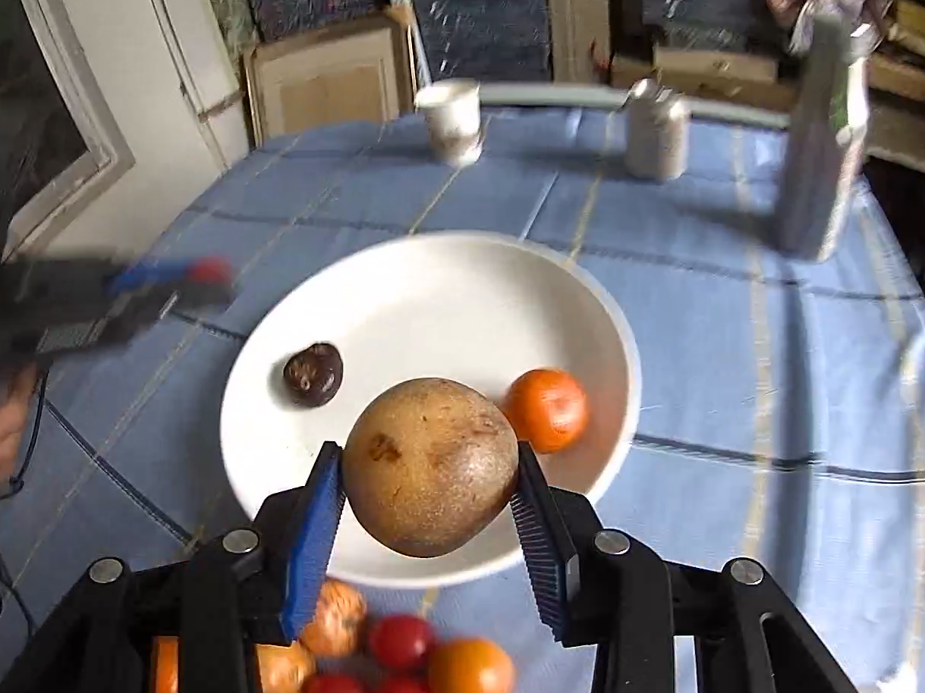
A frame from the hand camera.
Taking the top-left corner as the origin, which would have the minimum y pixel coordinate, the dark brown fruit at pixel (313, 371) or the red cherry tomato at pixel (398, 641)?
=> the dark brown fruit
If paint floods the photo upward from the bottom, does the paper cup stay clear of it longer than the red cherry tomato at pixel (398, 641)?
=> yes
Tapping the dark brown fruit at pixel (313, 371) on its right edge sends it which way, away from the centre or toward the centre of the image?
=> away from the centre
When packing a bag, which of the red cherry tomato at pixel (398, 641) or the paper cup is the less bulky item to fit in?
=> the red cherry tomato
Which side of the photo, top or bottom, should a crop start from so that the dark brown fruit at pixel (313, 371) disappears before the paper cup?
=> bottom
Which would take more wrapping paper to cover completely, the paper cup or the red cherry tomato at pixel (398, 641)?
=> the paper cup
